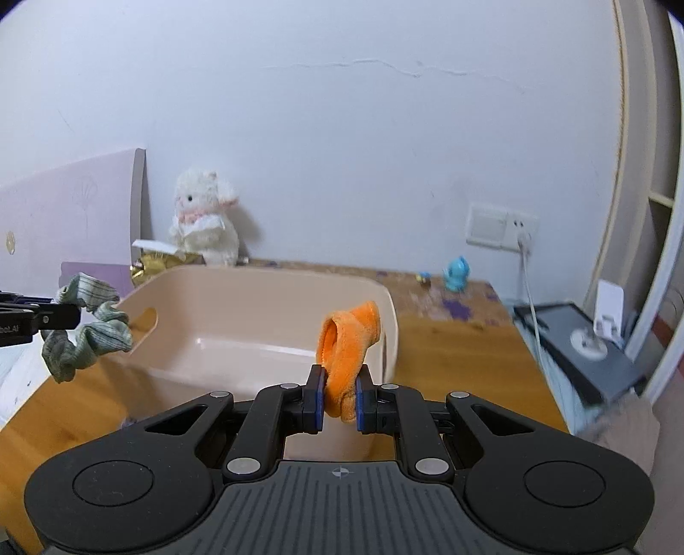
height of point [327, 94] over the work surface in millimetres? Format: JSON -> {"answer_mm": 373}
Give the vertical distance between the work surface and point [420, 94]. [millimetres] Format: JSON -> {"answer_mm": 389}
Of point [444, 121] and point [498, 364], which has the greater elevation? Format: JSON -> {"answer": "point [444, 121]"}
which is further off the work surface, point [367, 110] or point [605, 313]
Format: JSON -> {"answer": "point [367, 110]"}
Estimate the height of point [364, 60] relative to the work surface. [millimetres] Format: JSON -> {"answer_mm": 455}
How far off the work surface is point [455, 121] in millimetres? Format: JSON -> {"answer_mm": 343}
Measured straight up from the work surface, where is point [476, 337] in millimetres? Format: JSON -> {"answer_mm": 0}
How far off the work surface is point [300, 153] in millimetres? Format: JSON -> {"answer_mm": 244}
